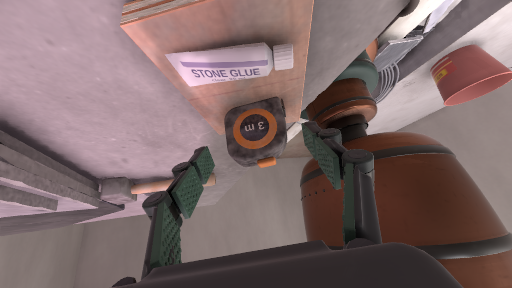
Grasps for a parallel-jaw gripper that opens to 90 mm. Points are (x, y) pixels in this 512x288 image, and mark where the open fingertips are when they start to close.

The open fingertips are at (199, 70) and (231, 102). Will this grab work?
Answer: No

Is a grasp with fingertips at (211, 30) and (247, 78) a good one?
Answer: Yes

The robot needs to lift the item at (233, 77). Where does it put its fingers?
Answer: [[226, 29], [243, 81]]

